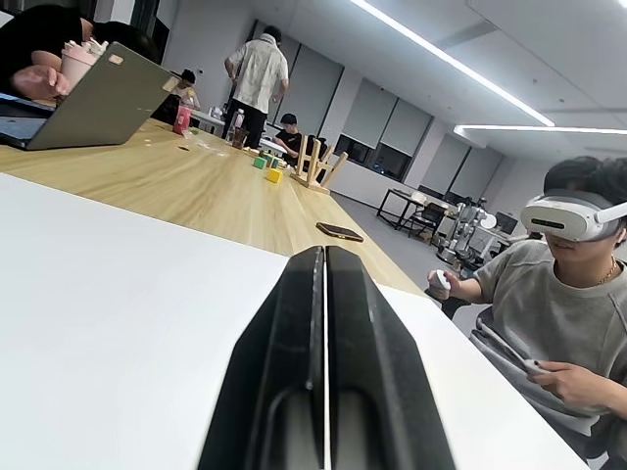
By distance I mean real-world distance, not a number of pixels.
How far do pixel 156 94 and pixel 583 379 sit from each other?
114.2cm

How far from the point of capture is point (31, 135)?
20.74 inches

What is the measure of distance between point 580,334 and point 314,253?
0.920 m

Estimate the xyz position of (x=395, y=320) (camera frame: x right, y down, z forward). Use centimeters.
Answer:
(1.7, 1.6, 6.6)

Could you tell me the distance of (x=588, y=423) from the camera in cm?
68.1

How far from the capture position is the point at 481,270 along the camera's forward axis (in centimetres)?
97.9

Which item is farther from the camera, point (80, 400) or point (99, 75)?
point (99, 75)

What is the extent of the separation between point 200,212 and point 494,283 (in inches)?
34.60

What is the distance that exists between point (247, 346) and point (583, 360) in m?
0.944

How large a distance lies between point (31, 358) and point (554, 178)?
3.041 ft

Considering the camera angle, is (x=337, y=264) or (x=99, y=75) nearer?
(x=337, y=264)

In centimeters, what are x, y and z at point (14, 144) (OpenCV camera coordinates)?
(-50.1, -17.1, 48.3)

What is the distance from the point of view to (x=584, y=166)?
2.120ft

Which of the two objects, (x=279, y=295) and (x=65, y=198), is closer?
(x=279, y=295)

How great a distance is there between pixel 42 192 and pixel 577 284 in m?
1.067

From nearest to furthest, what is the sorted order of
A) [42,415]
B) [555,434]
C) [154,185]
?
[42,415]
[555,434]
[154,185]

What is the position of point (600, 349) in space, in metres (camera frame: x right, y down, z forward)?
(0.665, 0.238, 0.690)

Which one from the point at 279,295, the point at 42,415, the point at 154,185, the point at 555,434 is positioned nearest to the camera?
the point at 279,295

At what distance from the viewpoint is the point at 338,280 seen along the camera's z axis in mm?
74

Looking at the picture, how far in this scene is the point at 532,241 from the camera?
0.894 meters

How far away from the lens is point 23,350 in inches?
7.22

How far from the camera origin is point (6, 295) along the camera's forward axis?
21.4cm

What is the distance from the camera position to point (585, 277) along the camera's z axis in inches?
28.37
